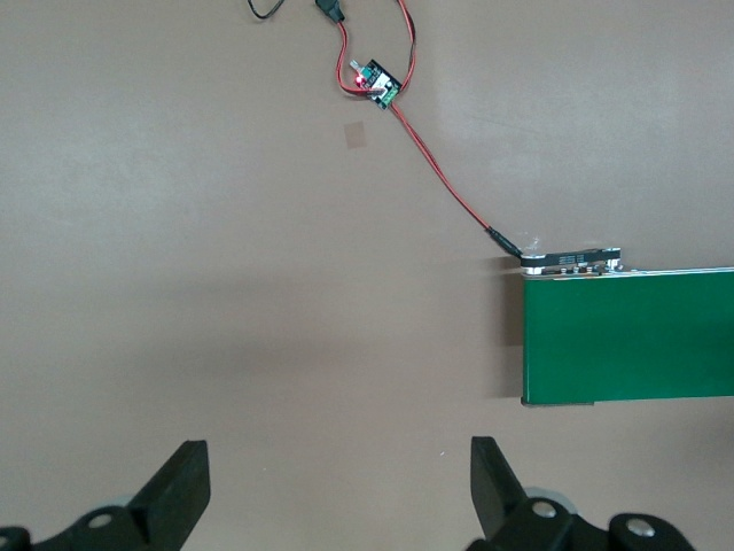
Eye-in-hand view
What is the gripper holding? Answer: Nothing.
Tell me how far into the scene the point at (x=202, y=423) sits, measured from the camera. Report lengths in centimetres. No need to be exact. Answer: ~62 centimeters
How far is the point at (x=202, y=423) away from the small circuit board at (x=379, y=84) (centimetres)? No need to be exact. Answer: ~50 centimeters
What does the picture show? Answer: A green block and a small circuit board joined by red and black wires lie on a plain greyish surface, with black gripper fingers at the bottom edge.
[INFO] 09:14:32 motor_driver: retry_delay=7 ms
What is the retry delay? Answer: The retry delay is 7 ms.
Find the depth of the point at (x=387, y=199). Report lengths in centimetres. No need to be exact. Answer: ~55 centimeters
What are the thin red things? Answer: They are electrical wires.
please estimate depth for the small circuit board at (x=379, y=84)
Report lengths in centimetres. No need to be exact. Answer: ~52 centimeters
